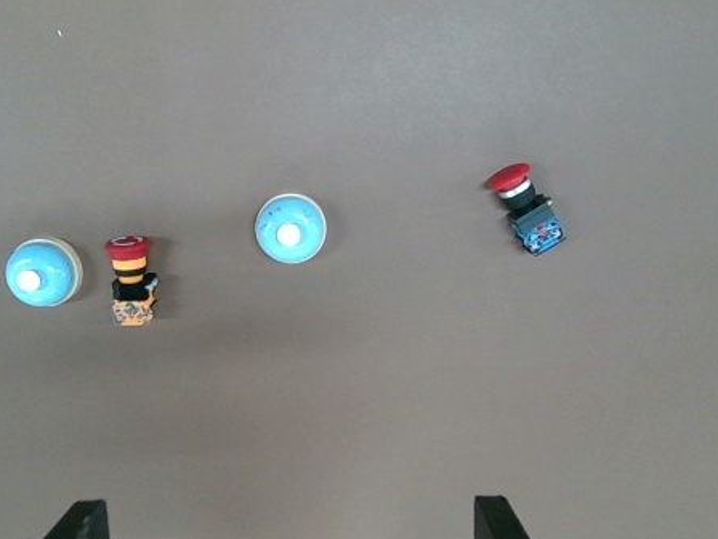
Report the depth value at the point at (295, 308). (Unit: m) About 0.589 metres
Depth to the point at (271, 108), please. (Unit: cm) About 54.8 centimetres
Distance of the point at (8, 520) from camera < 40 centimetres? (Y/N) N
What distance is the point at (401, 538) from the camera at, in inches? About 25.6 inches
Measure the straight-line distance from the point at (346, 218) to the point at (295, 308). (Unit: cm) About 9.8 centimetres
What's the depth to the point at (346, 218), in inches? About 22.6 inches
